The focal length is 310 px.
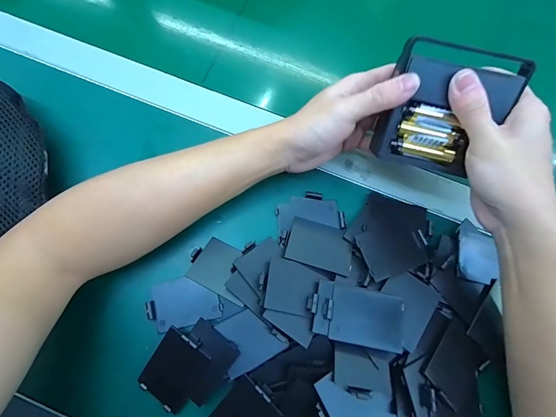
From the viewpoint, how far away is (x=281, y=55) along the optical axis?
109.3 cm

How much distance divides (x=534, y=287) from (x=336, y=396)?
16.9 centimetres

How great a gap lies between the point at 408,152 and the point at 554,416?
21.6 cm

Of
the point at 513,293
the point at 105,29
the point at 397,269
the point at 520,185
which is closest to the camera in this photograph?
the point at 520,185

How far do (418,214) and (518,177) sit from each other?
0.338 ft

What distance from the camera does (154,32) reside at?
0.996 metres

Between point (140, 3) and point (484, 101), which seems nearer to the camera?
point (484, 101)

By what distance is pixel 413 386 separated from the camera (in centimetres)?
24.9

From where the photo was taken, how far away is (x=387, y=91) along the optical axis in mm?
233

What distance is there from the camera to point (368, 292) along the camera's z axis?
278mm

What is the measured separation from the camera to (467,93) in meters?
0.227

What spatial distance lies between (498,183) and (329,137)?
12.6cm

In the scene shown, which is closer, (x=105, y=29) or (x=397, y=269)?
(x=397, y=269)

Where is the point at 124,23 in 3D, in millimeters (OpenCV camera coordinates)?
(-462, -555, 927)

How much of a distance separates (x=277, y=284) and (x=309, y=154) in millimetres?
117

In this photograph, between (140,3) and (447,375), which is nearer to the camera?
(447,375)

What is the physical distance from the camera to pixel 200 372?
0.854ft

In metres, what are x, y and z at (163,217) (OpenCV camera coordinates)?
(-0.096, 0.007, 0.258)

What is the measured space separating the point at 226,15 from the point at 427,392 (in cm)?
110.7

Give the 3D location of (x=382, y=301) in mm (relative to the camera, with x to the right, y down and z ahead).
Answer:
(92, 82, 275)

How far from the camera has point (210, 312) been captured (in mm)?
285

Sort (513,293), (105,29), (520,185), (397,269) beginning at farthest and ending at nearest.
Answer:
(105,29) > (397,269) > (513,293) > (520,185)

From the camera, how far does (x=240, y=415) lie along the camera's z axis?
262 millimetres
